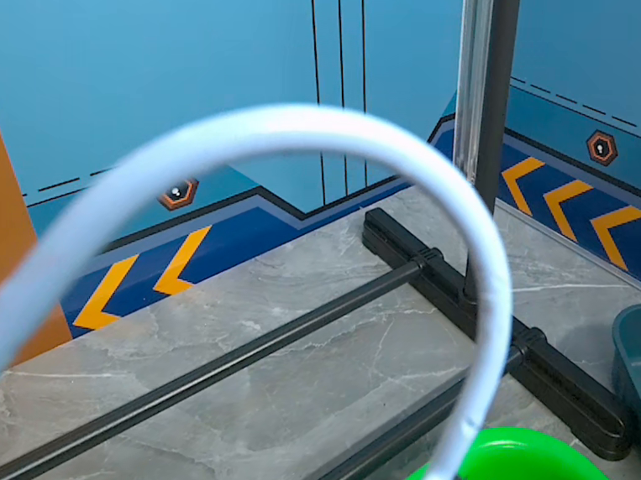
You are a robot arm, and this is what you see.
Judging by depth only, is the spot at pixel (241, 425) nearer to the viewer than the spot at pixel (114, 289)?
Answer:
yes
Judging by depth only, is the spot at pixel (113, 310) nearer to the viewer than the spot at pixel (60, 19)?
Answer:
no
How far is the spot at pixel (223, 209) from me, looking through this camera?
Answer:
70.5 centimeters
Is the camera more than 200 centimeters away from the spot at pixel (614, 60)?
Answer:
no
